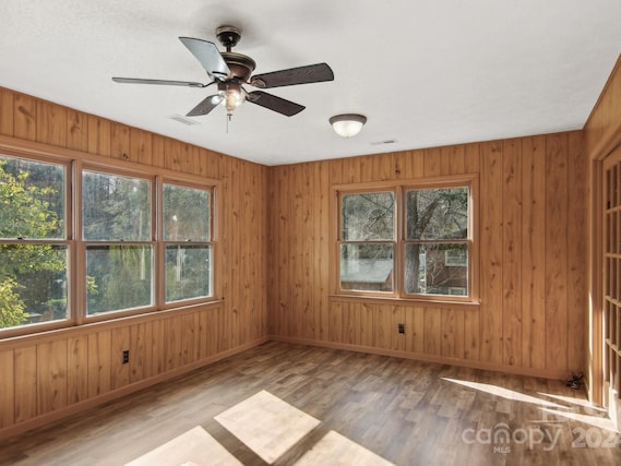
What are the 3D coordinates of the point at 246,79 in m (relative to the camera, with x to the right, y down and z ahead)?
(-0.37, -0.88, 2.26)

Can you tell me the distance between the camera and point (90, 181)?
3621 millimetres

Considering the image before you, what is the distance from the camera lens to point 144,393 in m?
3.87

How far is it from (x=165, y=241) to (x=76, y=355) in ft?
4.61

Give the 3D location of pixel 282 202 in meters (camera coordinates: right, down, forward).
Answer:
(-0.43, -0.46, 5.98)

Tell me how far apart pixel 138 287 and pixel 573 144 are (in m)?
4.82

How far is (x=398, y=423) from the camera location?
10.6 ft

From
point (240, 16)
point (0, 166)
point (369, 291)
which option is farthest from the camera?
point (369, 291)

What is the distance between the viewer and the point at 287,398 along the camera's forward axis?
3.74m

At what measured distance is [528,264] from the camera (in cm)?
442

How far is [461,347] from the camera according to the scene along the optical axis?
4.74 metres

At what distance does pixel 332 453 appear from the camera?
2.80 meters

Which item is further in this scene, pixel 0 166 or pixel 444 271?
pixel 444 271

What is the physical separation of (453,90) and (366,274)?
2.91 metres

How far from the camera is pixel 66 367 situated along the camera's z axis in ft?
11.0

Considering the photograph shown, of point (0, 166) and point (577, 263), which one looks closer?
point (0, 166)

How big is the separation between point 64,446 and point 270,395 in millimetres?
1698

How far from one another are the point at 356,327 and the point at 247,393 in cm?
199

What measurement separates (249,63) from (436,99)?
177 cm

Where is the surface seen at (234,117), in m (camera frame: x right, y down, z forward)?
(-0.72, -1.09, 3.73)

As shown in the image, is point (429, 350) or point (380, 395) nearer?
point (380, 395)

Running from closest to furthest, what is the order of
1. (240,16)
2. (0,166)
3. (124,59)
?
(240,16), (124,59), (0,166)

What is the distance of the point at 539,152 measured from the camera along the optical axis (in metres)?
4.37
